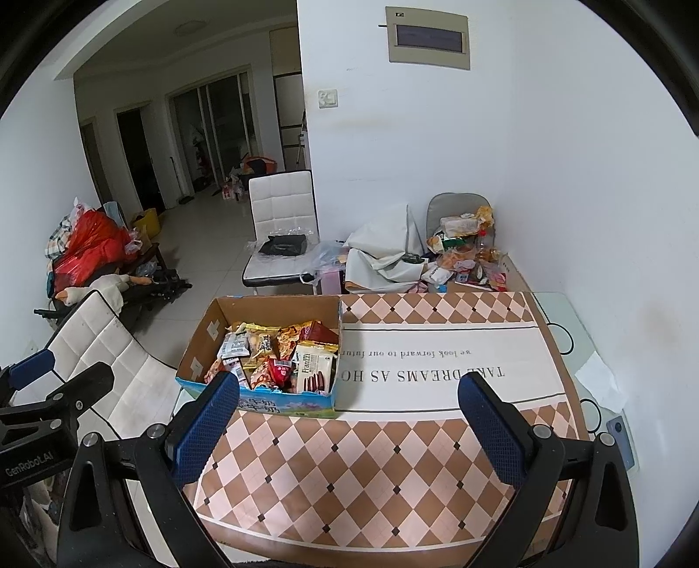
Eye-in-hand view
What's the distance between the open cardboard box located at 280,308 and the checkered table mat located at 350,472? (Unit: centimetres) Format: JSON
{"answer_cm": 39.9}
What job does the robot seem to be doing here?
Packing or unpacking packaged items
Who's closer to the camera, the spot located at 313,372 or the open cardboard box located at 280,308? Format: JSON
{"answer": "spot located at 313,372"}
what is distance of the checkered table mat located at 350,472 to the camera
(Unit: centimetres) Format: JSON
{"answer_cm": 41.3}
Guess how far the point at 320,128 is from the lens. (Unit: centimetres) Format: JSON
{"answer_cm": 108.2}
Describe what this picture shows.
Gripper jaws reach over a table with a diamond-patterned mat and an open box of snack packs, with chairs and clutter in the room behind.
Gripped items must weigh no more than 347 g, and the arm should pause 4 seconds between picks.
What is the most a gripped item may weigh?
347 g
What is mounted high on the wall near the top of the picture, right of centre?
It is a beige rectangular panel with a dark window, which looks like an electrical box.
